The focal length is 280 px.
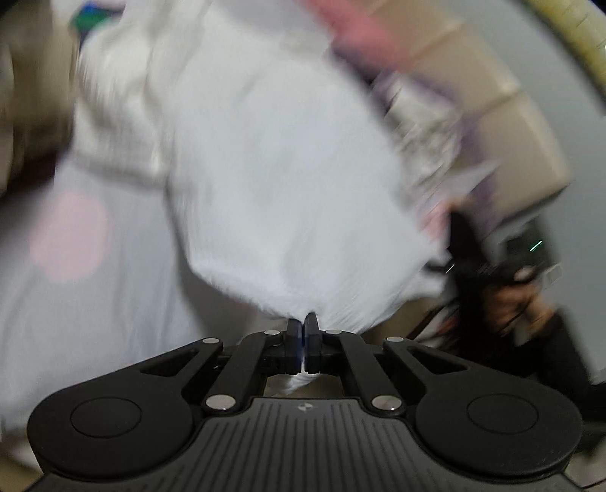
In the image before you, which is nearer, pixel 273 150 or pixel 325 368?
pixel 325 368

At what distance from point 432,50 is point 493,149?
0.57 metres

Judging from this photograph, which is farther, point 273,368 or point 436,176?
point 436,176

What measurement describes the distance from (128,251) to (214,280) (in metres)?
0.07

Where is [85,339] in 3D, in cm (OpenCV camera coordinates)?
(-14.1, 5.6, 13.4)

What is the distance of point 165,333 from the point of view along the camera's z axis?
0.17m

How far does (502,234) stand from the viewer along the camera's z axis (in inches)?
41.58

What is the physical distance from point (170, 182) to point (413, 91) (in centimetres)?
69.3

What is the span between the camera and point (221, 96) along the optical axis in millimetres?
295

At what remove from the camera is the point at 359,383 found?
7.0 cm

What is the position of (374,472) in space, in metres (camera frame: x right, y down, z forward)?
(0.013, 0.040, 0.039)

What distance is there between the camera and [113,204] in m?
0.18

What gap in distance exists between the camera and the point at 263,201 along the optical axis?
0.28 m

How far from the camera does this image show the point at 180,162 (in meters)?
0.23

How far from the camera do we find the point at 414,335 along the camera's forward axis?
3.654 ft

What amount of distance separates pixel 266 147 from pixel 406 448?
320 mm

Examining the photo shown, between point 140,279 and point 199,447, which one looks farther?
point 140,279

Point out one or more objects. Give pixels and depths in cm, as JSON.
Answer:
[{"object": "white garment", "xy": [288, 181], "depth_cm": 31.0}]
